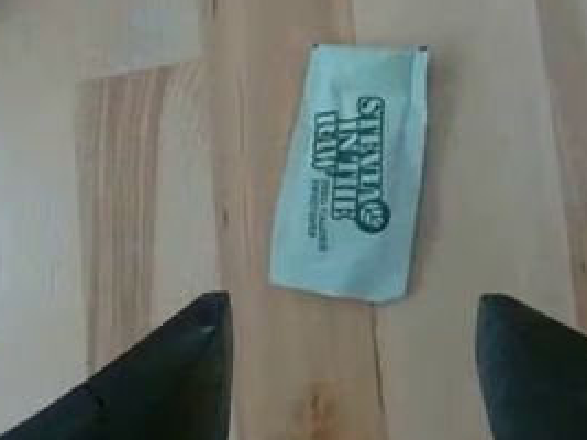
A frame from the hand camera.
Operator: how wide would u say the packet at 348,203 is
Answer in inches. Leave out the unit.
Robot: 1.4
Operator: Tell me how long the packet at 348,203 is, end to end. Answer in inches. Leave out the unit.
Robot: 2.5
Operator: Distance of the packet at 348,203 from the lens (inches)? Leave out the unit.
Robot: 6.9
